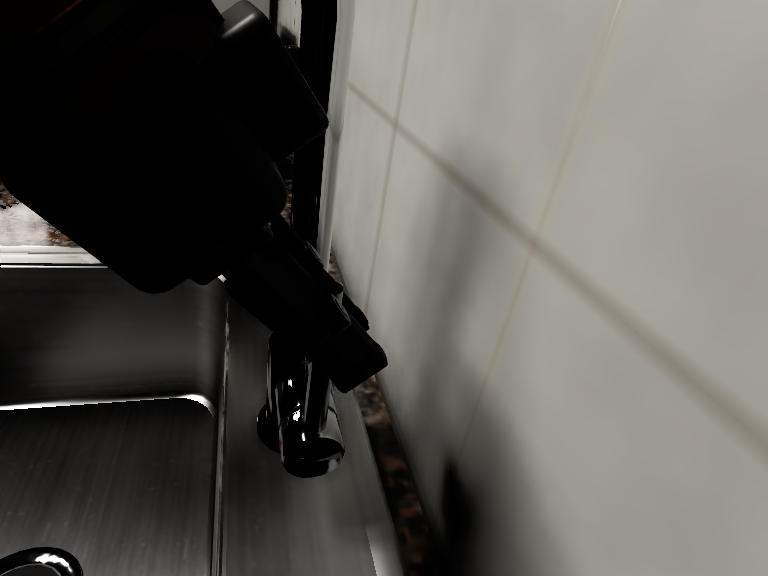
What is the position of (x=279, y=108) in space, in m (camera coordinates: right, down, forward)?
(-0.030, -0.051, 0.129)

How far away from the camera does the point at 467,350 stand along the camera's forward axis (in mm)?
239

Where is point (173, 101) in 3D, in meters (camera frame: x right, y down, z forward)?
(-0.047, -0.041, 0.101)

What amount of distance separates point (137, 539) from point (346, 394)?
0.242 meters

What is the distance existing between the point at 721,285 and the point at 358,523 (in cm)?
23.1

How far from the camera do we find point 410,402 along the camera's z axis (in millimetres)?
320

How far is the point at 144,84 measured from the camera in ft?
0.323

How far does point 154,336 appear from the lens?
51.2 centimetres

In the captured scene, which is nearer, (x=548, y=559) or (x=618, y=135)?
(x=618, y=135)

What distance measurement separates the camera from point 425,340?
0.963ft

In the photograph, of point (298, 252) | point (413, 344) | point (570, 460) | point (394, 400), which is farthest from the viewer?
point (394, 400)

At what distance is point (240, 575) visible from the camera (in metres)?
0.236

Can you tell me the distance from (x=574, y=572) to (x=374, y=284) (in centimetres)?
27.4

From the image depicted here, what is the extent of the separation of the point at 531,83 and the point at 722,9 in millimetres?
78

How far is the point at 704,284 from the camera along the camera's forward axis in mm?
117

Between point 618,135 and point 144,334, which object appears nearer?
point 618,135

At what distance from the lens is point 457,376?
25.0 centimetres

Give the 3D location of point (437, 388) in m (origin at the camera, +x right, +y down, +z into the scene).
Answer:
(0.032, 0.061, 0.276)

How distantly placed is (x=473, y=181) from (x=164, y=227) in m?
0.158

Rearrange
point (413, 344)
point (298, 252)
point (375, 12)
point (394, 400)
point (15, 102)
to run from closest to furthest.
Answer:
point (15, 102) < point (298, 252) < point (413, 344) < point (394, 400) < point (375, 12)

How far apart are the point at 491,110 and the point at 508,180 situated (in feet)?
0.127

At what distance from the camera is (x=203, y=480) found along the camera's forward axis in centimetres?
46.4

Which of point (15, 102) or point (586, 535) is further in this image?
point (586, 535)
